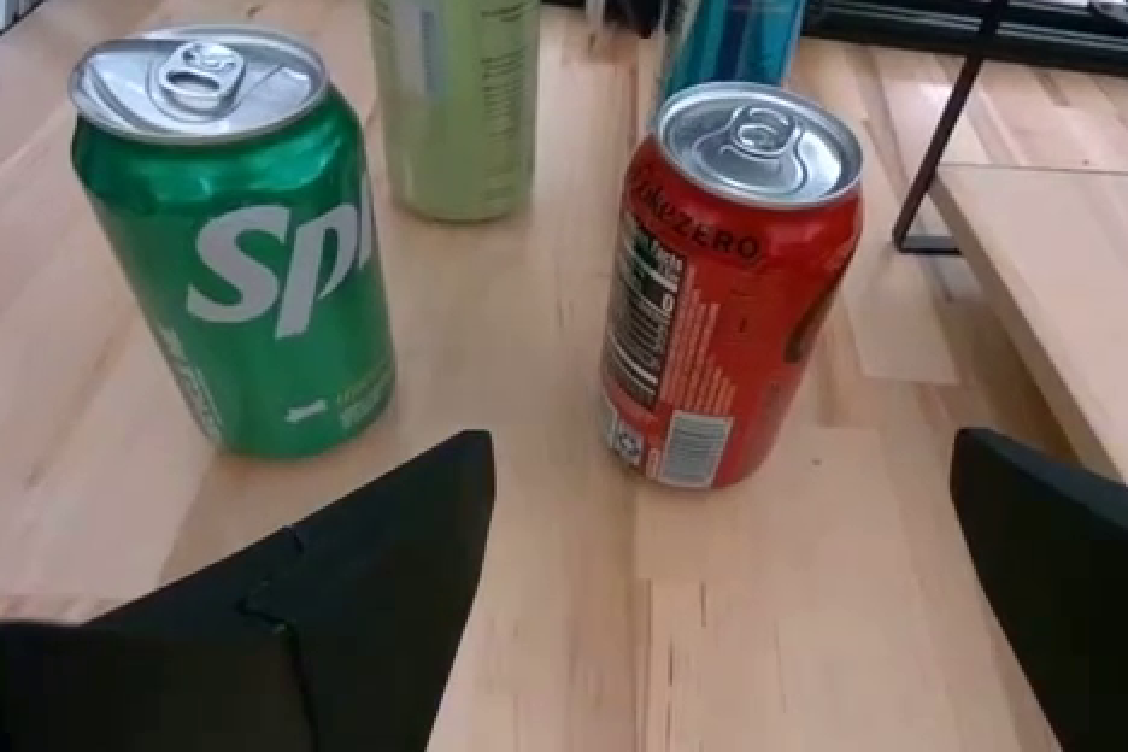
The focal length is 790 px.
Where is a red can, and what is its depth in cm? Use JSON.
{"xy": [743, 210], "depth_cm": 18.5}
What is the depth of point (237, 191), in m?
0.18
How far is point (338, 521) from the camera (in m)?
0.08
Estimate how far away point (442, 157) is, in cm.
31.9
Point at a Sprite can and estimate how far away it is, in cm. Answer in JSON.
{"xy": [218, 153], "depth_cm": 17.6}
